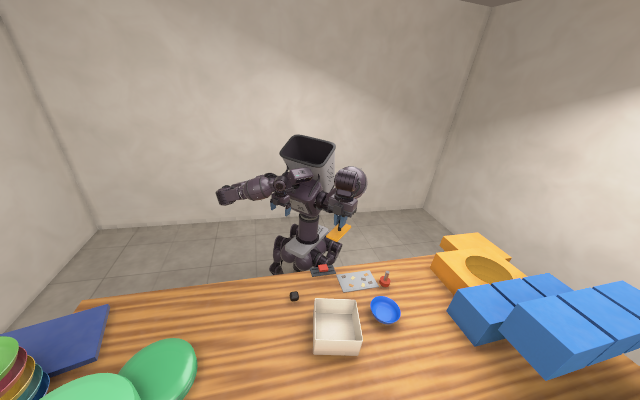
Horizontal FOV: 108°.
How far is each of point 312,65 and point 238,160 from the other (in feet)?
4.299

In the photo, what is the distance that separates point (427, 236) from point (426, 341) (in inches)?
89.47

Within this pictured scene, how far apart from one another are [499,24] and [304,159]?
2.707 metres

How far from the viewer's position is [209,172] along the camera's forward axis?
106.40 inches

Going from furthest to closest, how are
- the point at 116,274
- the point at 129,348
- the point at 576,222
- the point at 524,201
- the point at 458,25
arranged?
1. the point at 458,25
2. the point at 524,201
3. the point at 116,274
4. the point at 576,222
5. the point at 129,348

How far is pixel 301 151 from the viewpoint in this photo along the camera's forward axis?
5.596 feet

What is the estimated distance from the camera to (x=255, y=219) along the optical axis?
3153mm

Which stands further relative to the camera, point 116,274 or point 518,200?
point 518,200

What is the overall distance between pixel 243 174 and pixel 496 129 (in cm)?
293.5

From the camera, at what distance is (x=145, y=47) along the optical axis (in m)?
2.041

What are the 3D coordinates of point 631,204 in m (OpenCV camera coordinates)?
(2.256, 0.033, 1.696)

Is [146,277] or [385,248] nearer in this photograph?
[146,277]

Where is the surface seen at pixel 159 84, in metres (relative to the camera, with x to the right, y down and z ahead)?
(-1.502, -1.081, 2.191)

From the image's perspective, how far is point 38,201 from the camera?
1983 mm

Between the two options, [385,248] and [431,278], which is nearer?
[431,278]

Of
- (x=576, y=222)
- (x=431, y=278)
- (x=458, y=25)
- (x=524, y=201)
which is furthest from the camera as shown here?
(x=458, y=25)

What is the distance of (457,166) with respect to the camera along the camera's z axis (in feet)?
10.298

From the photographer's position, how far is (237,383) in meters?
0.888

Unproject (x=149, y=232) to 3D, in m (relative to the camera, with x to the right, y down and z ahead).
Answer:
(-1.994, 0.380, 2.738)

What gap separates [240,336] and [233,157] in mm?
2078

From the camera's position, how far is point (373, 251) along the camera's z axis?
2.787 metres

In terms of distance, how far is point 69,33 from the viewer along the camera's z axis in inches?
74.27

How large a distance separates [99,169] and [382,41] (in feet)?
10.622
